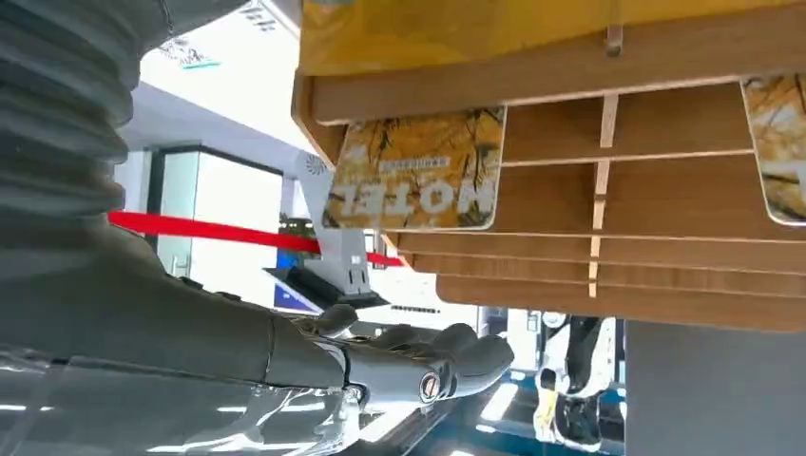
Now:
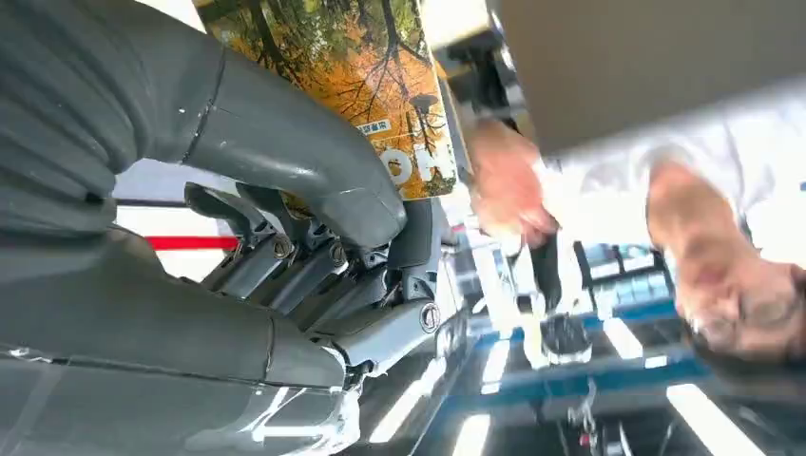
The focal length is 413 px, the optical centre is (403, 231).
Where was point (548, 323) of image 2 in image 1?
[566, 402]
